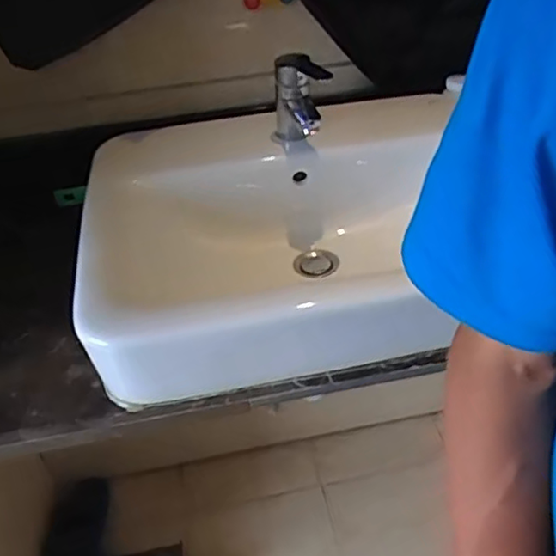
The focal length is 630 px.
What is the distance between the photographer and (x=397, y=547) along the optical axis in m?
1.229

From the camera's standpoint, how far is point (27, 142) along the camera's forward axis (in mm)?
882

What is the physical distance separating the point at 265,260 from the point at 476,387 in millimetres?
508

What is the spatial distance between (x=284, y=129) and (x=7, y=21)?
13.86 inches

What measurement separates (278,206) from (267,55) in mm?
217

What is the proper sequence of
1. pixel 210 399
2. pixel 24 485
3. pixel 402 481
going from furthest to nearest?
pixel 402 481
pixel 24 485
pixel 210 399

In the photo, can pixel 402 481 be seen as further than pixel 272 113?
Yes

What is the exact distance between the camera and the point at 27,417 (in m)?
0.631

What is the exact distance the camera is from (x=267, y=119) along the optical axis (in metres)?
0.861

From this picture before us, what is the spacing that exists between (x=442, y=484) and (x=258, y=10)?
3.274ft

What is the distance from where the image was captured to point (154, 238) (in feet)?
2.622

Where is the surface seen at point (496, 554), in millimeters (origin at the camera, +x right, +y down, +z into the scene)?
(126, 159, 358)

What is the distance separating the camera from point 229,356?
0.603m

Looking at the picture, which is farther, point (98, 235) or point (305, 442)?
point (305, 442)

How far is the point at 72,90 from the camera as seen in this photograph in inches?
33.11

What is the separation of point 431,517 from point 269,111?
87.5cm

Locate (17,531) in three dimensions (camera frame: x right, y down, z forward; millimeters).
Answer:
(-432, 421, 1072)

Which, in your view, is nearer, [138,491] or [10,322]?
[10,322]

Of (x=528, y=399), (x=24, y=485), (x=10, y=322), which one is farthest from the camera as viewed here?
(x=24, y=485)

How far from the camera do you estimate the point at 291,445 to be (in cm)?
145.2

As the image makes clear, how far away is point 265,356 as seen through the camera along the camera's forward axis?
61.3cm

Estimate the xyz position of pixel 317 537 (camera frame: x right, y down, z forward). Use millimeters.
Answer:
(80, 524, 1273)

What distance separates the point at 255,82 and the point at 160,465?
900mm
